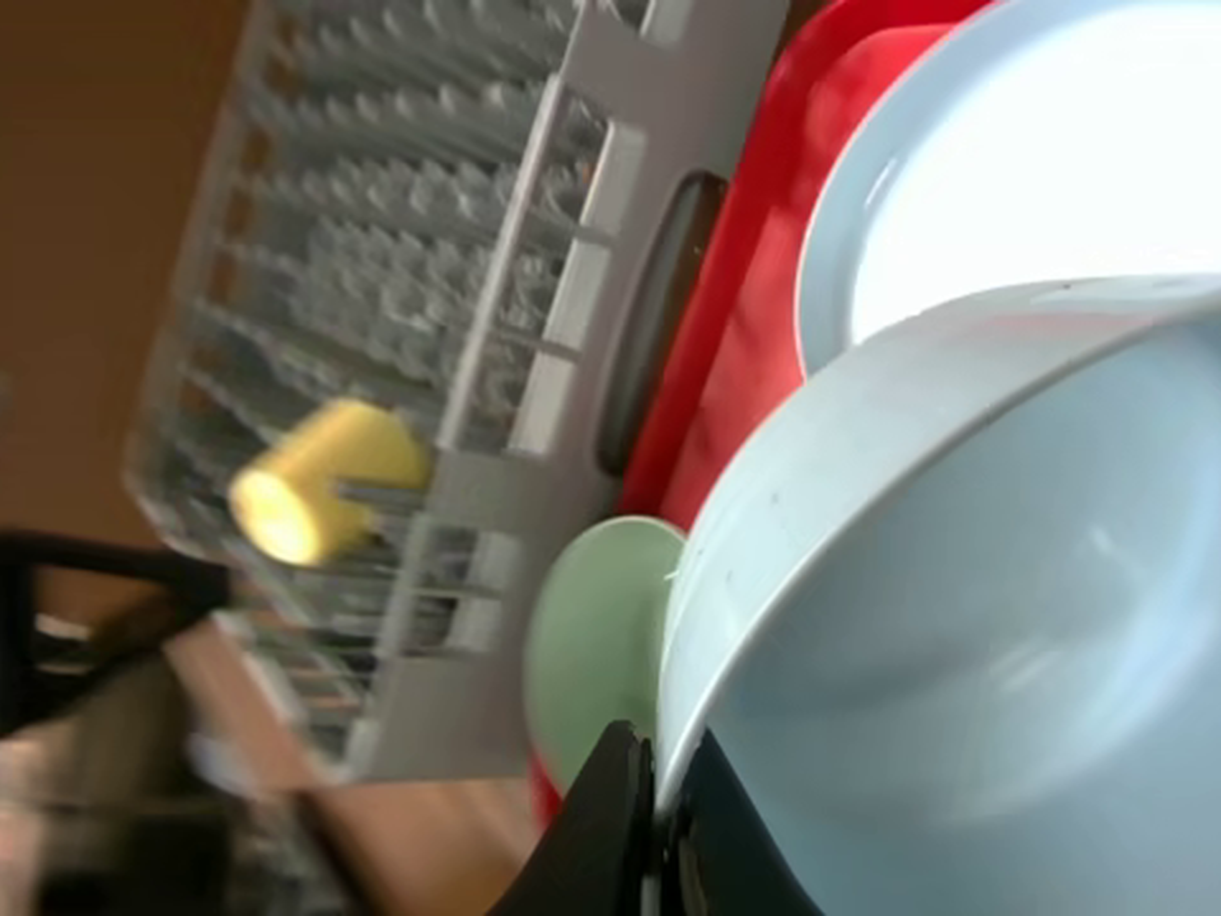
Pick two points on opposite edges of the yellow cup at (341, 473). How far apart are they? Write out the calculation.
True span ≈ 10.1 cm
Edges: (256, 543), (402, 424)
Span in pixels = √((402 - 256)² + (543 - 424)²) = 188 px
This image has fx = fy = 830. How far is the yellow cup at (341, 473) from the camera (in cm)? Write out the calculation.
Distance = focal length · true span / span in pixels = 830 · 10.1 / 188 = 44.6 cm
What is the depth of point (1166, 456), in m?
0.114
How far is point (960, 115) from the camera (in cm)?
30.2
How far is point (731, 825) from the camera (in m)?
0.067
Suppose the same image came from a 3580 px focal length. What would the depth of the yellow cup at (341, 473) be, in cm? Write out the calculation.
Distance = focal length · true span / span in pixels = 3580 · 10.1 / 188 = 192.3 cm
